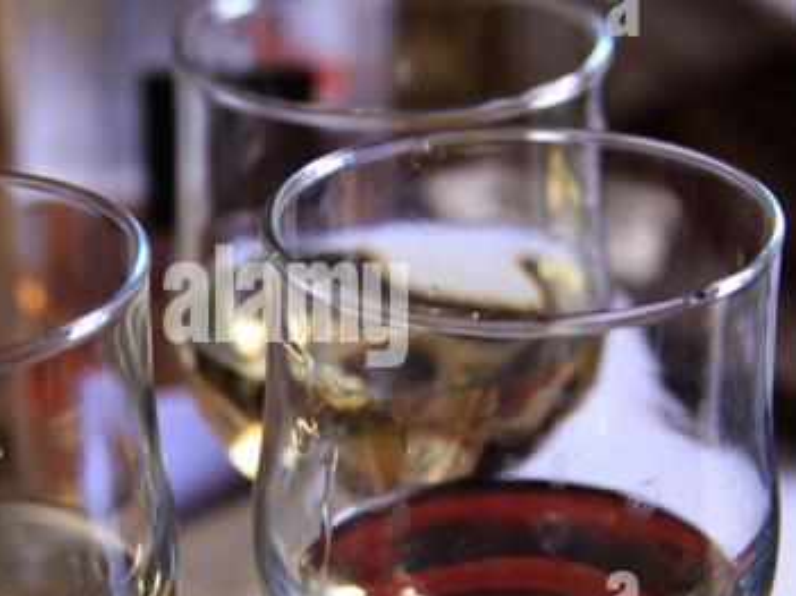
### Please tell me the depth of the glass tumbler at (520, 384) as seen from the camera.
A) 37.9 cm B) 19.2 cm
A

